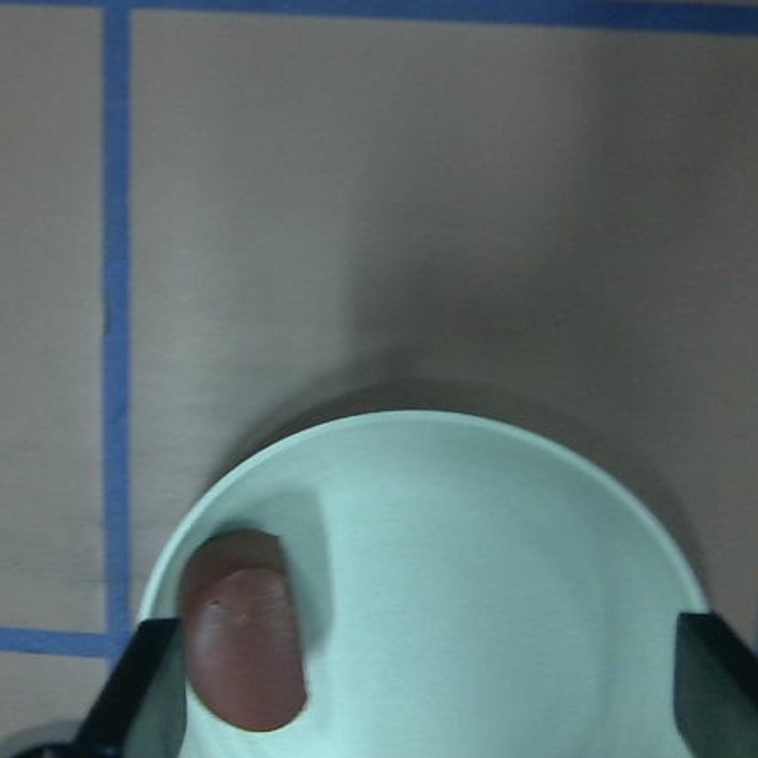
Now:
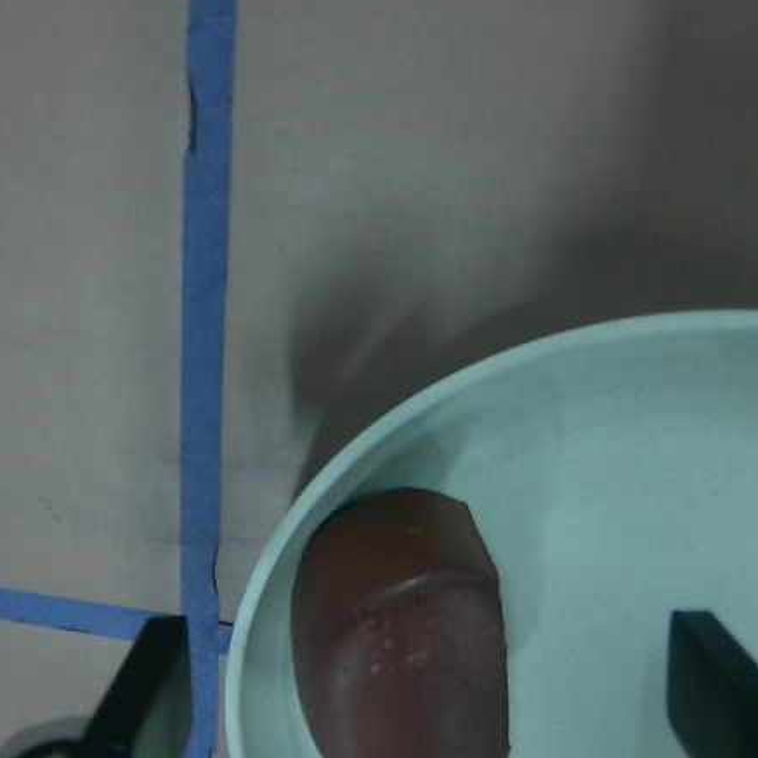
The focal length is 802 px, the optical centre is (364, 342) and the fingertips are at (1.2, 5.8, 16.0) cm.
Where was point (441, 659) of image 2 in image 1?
[254, 620]
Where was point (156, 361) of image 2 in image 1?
[86, 461]
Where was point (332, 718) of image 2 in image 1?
[193, 660]
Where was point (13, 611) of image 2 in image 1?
out of view
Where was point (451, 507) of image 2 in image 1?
[267, 537]
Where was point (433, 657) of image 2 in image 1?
[249, 619]
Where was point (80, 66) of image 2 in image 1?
[37, 289]
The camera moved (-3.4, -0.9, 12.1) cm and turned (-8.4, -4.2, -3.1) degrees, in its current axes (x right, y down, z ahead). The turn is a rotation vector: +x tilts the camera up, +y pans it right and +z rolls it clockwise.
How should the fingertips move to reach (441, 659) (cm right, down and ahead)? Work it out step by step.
Match in image 1: (254, 620)
Lens distortion: small
With the camera's turn undone = (254, 620) rotated by (8.4, 4.2, 3.1) degrees = (305, 488)
Disparity in y = 488 - 659 = -171 px
Pixels from centre = 488 - 342 = 146 px
Depth = (focal length * move down - pixels from centre * move ahead) / disparity = (802 * (-0.9) - 146 * 12.1) / (-171) = (-721.8 - 1766.6) / (-171) = -2488.4 / (-171) = 14.6 cm
Right of the camera = (x - centre x) * depth / focal length = (441 - 364) * 14.6 / 802 = 1.4 cm
Down from the camera = (y - centre y) * depth / focal length = (659 - 342) * 14.6 / 802 = 5.8 cm
Offset = (right, down, depth) - fingertips = (1.4, 5.8, 14.6) - (1.2, 5.8, 16.0) = (0.2, 0.0, -1.4) cm
Would the fingertips close on that exact spot? yes
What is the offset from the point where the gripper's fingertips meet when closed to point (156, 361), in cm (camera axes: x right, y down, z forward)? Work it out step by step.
Match in image 1: (86, 461)
Lens distortion: small, but there's too little parallax to triangulate reliably
Depth by eye: about 18.4 cm
Right of the camera = (x - centre x) * depth / focal length = (156 - 364) * 18.4 / 802 = -4.8 cm
Down from the camera = (y - centre y) * depth / focal length = (361 - 342) * 18.4 / 802 = 0.4 cm
Offset = (right, down, depth) - fingertips = (-4.8, 0.4, 18.4) - (1.2, 5.8, 16.0) = (-6.0, -5.4, 2.4) cm
Would the fingertips close on that exact spot? no
